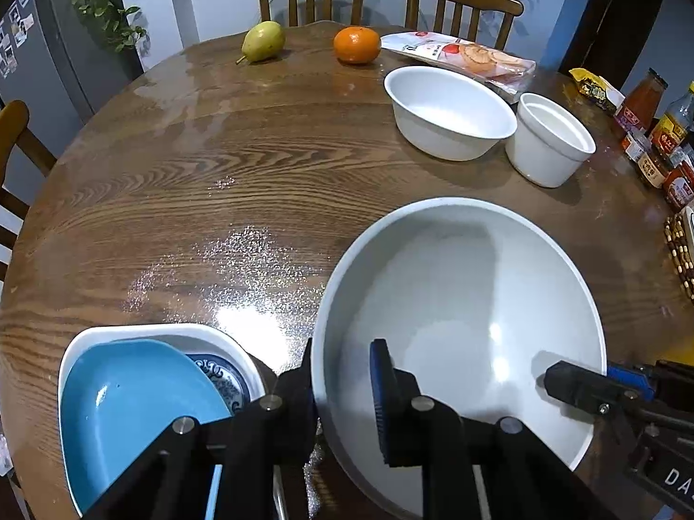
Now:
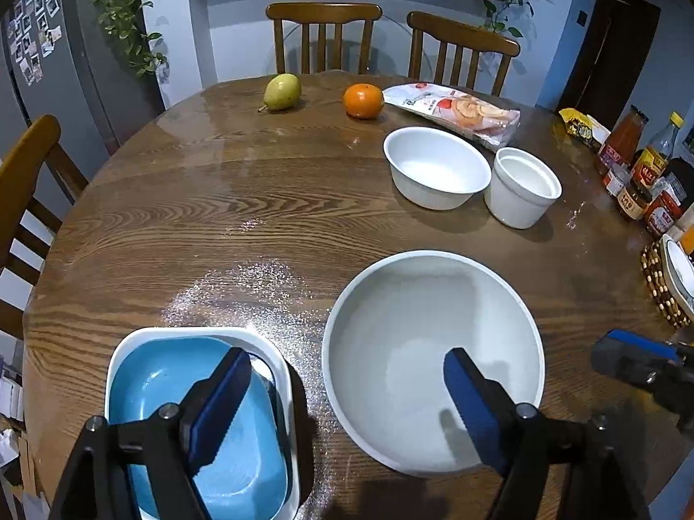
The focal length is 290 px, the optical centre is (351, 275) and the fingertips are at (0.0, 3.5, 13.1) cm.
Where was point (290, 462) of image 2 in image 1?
[274, 505]
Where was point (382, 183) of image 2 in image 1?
[384, 130]
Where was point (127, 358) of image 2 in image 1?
[74, 366]
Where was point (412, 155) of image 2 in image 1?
[419, 96]
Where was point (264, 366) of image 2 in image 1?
[234, 373]
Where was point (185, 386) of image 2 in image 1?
[140, 400]
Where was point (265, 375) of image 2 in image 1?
[236, 385]
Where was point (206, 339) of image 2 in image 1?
[151, 343]
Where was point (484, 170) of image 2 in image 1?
[507, 115]
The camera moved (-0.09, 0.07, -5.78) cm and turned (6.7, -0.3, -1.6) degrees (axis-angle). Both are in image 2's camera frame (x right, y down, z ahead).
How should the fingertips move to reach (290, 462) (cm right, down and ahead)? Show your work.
Match in image 1: (274, 505)
Lens distortion: too large to triangulate
Estimated depth ≈ 13.7 cm
Right of the camera ≈ -3.4 cm
Down from the camera ≈ 10.6 cm
Offset = (right, down, depth) - fingertips = (-3.4, 10.6, 13.7) - (0.0, 3.5, 13.1) = (-3.4, 7.1, 0.6) cm
Is that point where the fingertips would close? no
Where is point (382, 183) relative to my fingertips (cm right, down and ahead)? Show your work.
Match in image 1: (384, 130)
Lens distortion: too large to triangulate
Estimated depth ≈ 30.5 cm
Right of the camera ≈ 3.5 cm
Down from the camera ≈ -10.1 cm
Offset = (right, down, depth) - fingertips = (3.5, -10.1, 30.5) - (0.0, 3.5, 13.1) = (3.5, -13.6, 17.4) cm
Is that point where the fingertips would close? no
